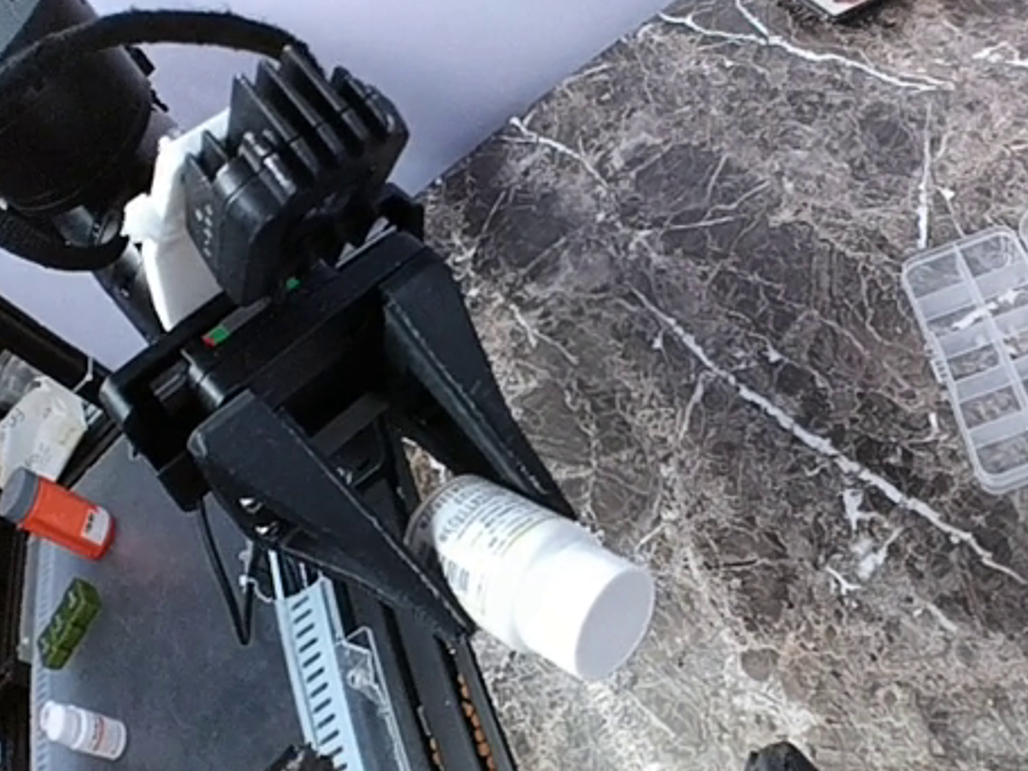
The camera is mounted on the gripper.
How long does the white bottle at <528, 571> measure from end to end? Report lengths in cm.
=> 6.2 cm
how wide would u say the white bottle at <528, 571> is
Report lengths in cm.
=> 3.2 cm
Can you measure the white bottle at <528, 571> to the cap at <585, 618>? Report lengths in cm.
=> 1.7 cm
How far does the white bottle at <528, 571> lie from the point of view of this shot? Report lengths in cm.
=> 16.6 cm
